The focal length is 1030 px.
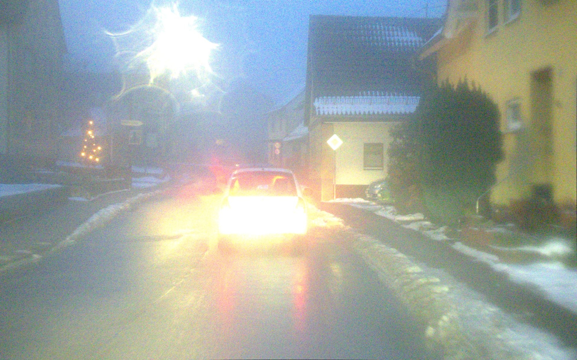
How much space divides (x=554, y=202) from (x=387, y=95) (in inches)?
807

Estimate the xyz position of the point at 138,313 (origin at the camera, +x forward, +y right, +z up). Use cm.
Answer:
(1051, -151, -140)

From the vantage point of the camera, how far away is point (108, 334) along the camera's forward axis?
29.7 feet

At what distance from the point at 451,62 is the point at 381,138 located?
9.96 meters

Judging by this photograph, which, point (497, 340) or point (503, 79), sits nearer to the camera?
point (497, 340)

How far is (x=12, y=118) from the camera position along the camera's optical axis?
44282 millimetres

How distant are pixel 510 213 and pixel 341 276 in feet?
59.8

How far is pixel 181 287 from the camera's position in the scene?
12479 mm

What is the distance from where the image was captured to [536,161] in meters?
19.8

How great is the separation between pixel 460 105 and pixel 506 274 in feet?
20.6

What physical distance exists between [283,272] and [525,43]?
723 cm

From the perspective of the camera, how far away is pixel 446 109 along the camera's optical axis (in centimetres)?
1968

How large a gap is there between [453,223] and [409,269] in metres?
7.41

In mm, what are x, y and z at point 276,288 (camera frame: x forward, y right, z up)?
(17055, -165, -1845)

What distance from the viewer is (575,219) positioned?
49.7 feet

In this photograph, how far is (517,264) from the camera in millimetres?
14553

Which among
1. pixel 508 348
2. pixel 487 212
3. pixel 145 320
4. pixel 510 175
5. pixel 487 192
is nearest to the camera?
pixel 508 348

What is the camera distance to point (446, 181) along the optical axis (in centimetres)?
1968

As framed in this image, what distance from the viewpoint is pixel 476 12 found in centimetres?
2396

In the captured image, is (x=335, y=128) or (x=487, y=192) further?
(x=335, y=128)

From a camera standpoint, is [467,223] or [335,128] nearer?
[467,223]

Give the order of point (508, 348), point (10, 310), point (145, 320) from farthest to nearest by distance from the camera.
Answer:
point (10, 310), point (145, 320), point (508, 348)

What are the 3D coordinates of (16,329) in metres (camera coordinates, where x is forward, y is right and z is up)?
(9.38, -2.46, -1.39)
